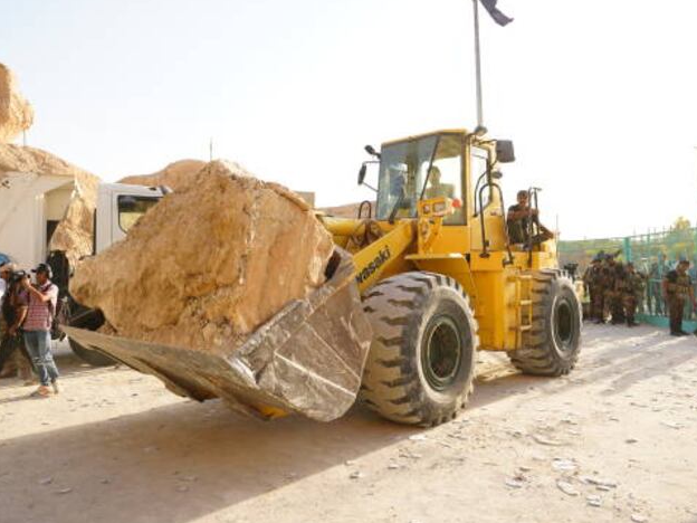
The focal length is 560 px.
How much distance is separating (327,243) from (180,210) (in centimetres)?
100

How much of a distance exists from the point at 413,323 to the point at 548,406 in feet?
6.85

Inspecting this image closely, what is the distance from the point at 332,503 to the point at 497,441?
1.67m

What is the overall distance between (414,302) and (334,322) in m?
0.97

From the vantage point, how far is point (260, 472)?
369 cm

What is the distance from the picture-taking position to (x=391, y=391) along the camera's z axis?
429cm

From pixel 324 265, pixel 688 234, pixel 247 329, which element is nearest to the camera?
pixel 247 329

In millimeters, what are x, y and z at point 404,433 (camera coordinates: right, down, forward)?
(447, 1373, 4499)

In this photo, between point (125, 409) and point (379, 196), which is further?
point (379, 196)

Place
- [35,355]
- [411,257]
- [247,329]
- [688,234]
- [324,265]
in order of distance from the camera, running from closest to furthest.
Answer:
[247,329] < [324,265] < [411,257] < [35,355] < [688,234]

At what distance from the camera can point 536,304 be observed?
6666 millimetres

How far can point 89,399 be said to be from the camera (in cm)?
605

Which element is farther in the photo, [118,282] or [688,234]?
[688,234]

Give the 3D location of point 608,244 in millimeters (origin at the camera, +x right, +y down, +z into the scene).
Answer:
(7755, -523, 17088)

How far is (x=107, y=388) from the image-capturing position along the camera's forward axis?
6.65 m

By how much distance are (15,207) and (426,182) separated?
20.4ft

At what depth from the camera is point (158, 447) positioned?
4230 millimetres

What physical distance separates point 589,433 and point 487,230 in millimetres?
2527

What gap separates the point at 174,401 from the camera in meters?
5.76

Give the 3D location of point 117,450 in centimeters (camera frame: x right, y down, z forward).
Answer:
(-176, 145, 417)

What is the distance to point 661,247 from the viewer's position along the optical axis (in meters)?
14.1

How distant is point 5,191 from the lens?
26.7ft
